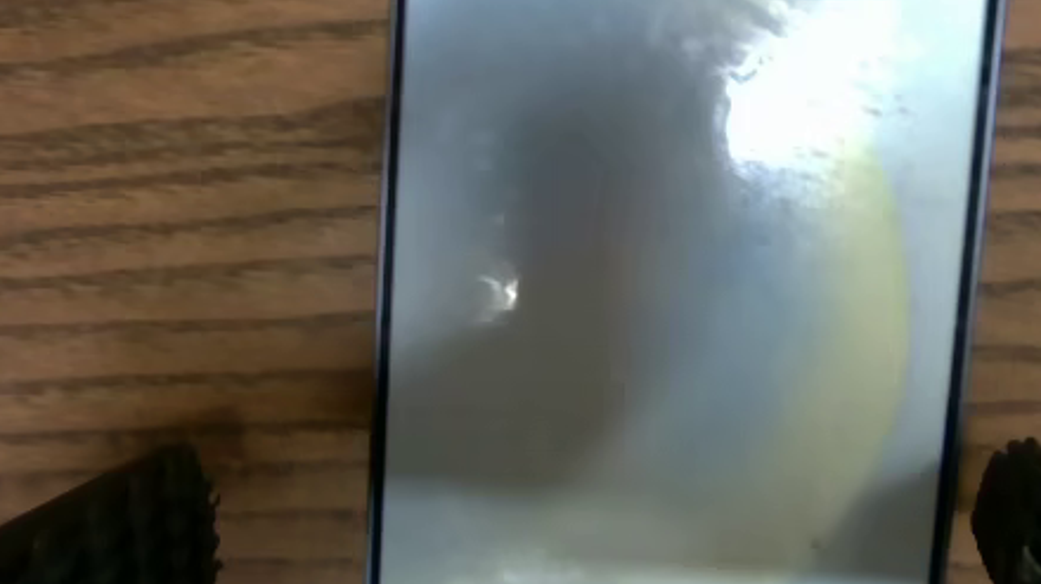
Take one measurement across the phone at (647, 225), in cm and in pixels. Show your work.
Physical size ≈ 8.1 cm
Opposite edges: (383, 212), (978, 242)
Size in the image = √((978 − 383)² + (242 − 212)²) = 596 px
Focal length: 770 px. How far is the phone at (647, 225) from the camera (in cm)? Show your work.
Depth = focal length × physical size / size in the image = 770 × 8.1 / 596 = 10.5 cm
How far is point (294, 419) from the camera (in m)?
0.108
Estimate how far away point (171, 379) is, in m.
0.108
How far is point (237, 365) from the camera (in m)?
0.107
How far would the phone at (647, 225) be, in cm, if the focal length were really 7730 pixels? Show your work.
Depth = focal length × physical size / size in the image = 7730 × 8.1 / 596 = 105.1 cm
